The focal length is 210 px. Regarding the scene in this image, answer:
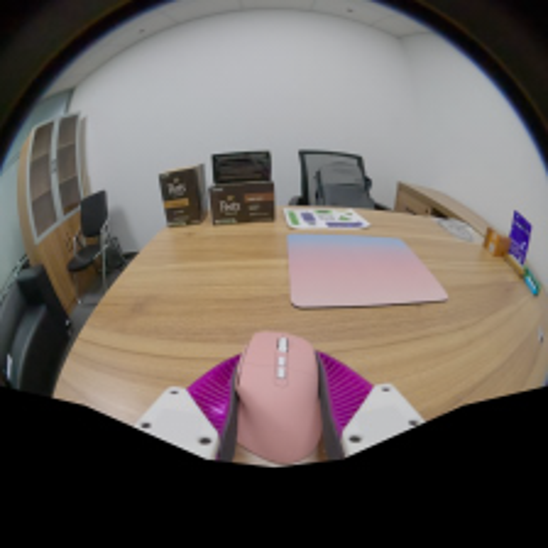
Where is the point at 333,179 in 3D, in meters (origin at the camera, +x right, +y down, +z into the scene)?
(0.337, -0.531, 1.102)

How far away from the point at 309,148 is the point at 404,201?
820mm

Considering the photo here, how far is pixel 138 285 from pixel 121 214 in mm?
1943

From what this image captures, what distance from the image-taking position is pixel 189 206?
1.560 ft

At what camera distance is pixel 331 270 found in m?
0.33

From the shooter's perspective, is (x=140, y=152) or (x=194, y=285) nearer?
(x=194, y=285)

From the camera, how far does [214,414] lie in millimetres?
79

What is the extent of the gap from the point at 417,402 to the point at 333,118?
5.845 ft

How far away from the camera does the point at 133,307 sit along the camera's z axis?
262 mm

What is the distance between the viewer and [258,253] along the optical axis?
14.92 inches

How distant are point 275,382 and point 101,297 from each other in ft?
6.33

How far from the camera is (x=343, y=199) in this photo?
1090mm

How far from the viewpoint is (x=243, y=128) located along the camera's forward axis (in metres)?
1.35

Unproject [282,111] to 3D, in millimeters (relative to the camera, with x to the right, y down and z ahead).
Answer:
(61, -1222, 1269)

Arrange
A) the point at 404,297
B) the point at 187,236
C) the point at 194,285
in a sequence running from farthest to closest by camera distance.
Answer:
the point at 187,236 > the point at 194,285 > the point at 404,297

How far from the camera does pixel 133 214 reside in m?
1.66

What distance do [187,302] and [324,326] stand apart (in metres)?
0.18

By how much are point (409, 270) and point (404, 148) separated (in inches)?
68.92

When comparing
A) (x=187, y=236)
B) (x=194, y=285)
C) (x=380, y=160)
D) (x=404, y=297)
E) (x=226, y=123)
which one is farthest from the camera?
(x=380, y=160)

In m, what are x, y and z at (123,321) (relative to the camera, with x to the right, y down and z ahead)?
(-0.210, 0.067, 0.237)

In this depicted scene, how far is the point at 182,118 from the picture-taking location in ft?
4.08

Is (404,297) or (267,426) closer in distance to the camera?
(267,426)

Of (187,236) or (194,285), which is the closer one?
(194,285)
